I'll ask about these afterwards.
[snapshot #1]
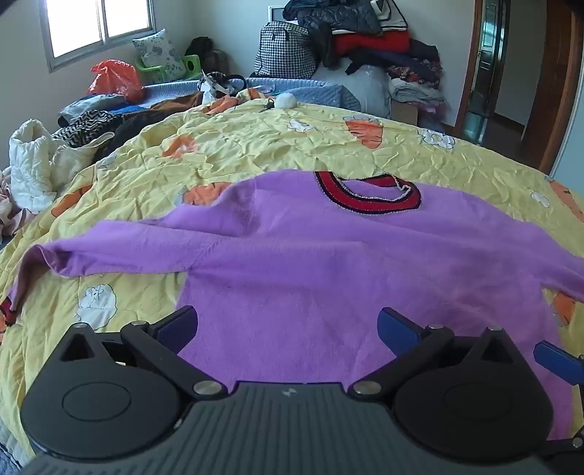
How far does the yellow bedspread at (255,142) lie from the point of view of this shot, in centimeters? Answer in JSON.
{"value_cm": 51.3}
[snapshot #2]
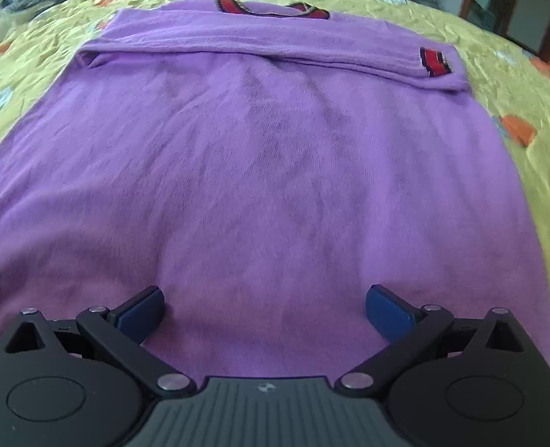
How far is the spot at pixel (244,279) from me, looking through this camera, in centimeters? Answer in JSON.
{"value_cm": 15.1}
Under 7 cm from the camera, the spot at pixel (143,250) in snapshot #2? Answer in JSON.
{"value": false}
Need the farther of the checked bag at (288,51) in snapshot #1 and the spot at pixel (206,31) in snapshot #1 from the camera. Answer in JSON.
{"value": "spot at pixel (206,31) in snapshot #1"}
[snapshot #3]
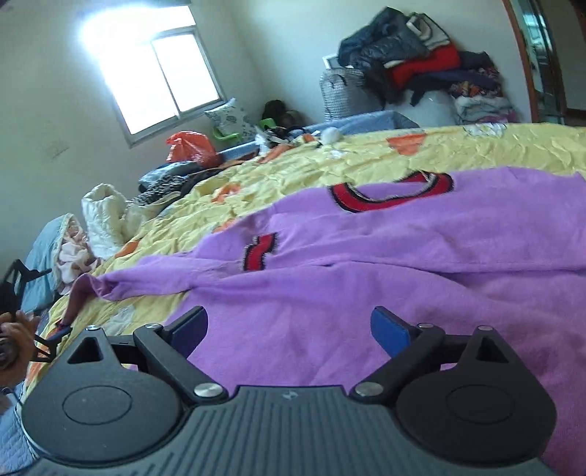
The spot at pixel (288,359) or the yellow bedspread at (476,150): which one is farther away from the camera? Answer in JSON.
{"value": "yellow bedspread at (476,150)"}
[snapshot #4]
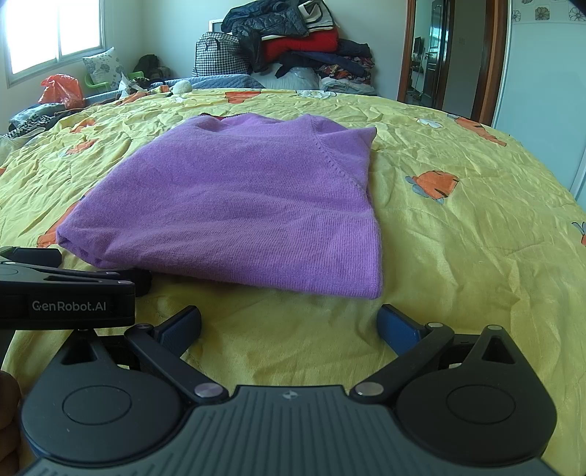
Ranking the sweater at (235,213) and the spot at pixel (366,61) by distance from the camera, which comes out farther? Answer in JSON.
{"value": "spot at pixel (366,61)"}
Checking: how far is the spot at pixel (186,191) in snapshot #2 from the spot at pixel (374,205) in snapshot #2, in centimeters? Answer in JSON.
{"value_cm": 11.3}
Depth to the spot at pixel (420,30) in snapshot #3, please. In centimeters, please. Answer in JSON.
{"value_cm": 123.8}
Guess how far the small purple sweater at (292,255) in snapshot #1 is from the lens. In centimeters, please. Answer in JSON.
{"value_cm": 29.3}
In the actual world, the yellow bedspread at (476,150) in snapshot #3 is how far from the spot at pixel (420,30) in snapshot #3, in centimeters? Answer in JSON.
{"value_cm": 163.1}
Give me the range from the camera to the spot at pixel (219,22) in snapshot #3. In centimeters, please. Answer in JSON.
{"value_cm": 220.7}
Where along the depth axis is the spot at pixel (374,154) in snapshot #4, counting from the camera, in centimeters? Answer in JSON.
{"value_cm": 30.5}
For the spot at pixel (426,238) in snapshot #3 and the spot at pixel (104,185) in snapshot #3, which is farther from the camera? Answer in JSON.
{"value": "spot at pixel (104,185) in snapshot #3"}
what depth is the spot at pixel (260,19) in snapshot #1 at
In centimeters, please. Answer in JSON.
{"value_cm": 190.9}
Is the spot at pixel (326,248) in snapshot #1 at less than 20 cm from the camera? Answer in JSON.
{"value": false}
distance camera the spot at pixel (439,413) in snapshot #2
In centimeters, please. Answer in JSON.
{"value_cm": 4.3}
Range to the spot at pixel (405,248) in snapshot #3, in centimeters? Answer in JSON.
{"value_cm": 22.0}
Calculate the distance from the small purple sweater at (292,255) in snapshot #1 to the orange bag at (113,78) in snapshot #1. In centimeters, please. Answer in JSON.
{"value_cm": 143.4}
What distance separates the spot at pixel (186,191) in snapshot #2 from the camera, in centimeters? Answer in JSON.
{"value_cm": 18.2}
